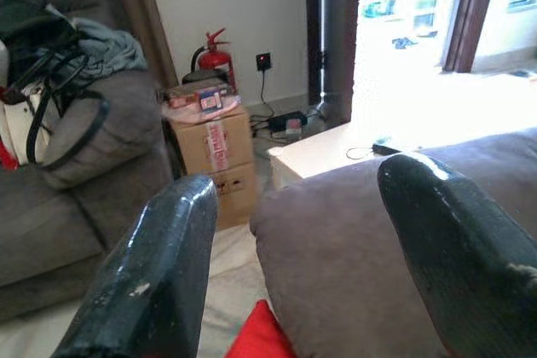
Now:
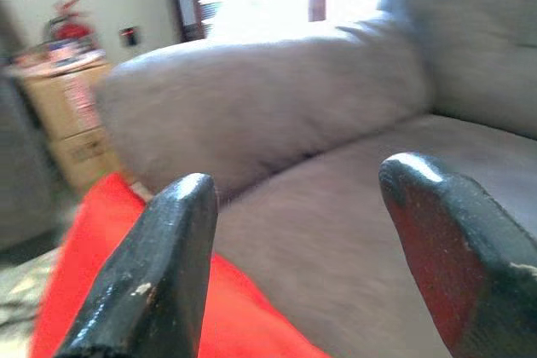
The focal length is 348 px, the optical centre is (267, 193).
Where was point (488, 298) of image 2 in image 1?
on the gripper
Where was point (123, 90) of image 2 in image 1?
[295, 244]
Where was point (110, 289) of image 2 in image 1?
on the gripper
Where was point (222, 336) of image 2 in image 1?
out of view
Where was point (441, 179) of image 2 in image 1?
on the gripper
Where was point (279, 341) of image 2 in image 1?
out of view
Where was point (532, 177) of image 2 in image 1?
out of view
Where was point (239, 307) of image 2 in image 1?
out of view
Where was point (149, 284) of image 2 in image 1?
on the gripper
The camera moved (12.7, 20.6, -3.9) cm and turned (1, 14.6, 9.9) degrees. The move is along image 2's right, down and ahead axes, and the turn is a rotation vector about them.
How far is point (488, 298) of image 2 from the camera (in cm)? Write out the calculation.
Same point in image 1: it moves with the camera, so can't triangulate
Estimated depth: about 6.0 cm
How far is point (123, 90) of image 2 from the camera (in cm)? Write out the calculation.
Same point in image 1: (295, 244)
Lens distortion: small
Without the rotation = (295, 244) rotated by (-1, -14.6, -9.9) degrees = (215, 253)
Parallax in y = 253 - 90 = 163 px
Pixels from centre = 253 - 193 = 60 px
Depth = (focal length * move down - pixels from centre * move ahead) / parallax = (348 * 20.6 - 60 * (-3.9)) / 163 = (7168.8 - (-234)) / 163 = 7402.8 / 163 = 45.4 cm
